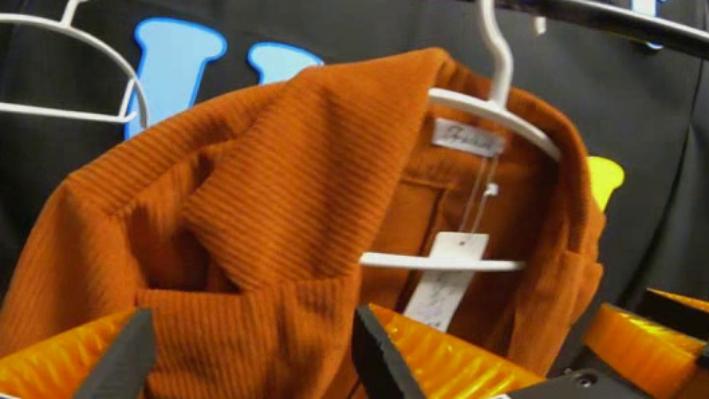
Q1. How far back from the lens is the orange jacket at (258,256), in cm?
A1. 15.0 cm

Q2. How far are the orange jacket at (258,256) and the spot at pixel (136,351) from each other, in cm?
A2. 5.8 cm

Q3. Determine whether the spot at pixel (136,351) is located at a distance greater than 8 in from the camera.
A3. no

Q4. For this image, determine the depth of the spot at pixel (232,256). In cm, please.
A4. 14.8 cm

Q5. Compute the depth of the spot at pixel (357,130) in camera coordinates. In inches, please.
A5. 6.2 in

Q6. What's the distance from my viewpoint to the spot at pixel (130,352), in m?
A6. 0.109 m

